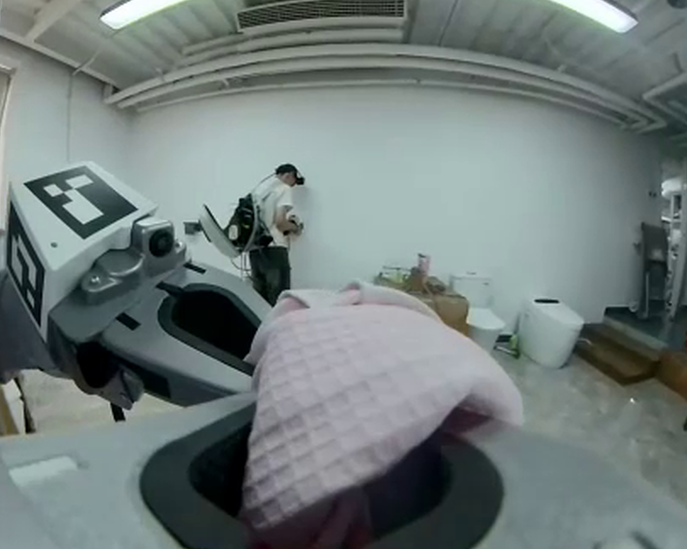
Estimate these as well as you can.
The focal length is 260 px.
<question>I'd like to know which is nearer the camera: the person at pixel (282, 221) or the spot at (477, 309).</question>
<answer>person at pixel (282, 221)</answer>
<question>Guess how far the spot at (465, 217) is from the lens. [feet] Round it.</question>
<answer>7</answer>
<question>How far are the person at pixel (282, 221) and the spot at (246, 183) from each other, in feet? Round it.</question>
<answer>3</answer>
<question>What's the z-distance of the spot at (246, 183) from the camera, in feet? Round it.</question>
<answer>8</answer>
